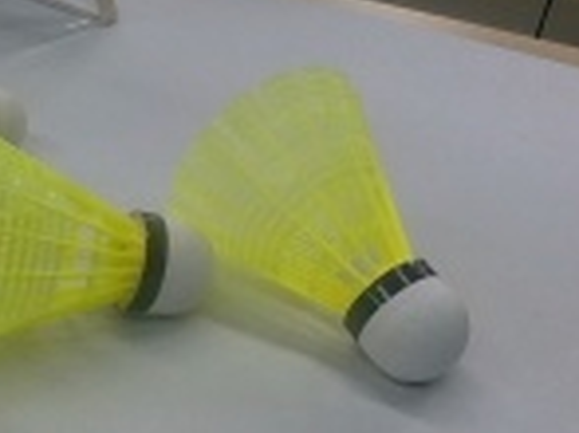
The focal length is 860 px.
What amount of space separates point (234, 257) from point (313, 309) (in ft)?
0.088

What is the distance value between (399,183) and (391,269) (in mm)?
108

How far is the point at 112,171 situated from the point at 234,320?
0.319ft

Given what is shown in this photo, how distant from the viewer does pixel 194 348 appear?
0.721 ft

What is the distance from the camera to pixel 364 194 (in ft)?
0.734

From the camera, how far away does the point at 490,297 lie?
255mm

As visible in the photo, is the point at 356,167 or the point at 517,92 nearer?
the point at 356,167

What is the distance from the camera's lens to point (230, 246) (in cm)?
23.0

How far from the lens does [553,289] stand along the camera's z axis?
26.1cm

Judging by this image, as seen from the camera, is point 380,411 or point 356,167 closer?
point 380,411

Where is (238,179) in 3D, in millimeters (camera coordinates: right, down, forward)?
(-14, -10, 227)

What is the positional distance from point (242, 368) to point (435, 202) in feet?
0.380

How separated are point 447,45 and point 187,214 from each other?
0.264 meters

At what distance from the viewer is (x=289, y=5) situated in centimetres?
49.7

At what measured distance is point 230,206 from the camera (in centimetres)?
22.8

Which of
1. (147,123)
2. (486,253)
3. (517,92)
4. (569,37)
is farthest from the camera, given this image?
(569,37)

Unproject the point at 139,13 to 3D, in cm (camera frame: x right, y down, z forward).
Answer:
(-8.3, -11.1, 46.3)

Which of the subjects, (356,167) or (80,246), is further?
(356,167)

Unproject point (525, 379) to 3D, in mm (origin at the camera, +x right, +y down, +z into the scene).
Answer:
(59, 41, 222)

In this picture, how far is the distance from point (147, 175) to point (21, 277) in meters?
0.110

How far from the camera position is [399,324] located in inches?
8.07

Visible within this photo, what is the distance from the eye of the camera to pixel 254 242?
227 mm

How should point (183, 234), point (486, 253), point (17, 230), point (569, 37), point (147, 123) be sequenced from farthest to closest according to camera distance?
point (569, 37) > point (147, 123) > point (486, 253) > point (183, 234) > point (17, 230)
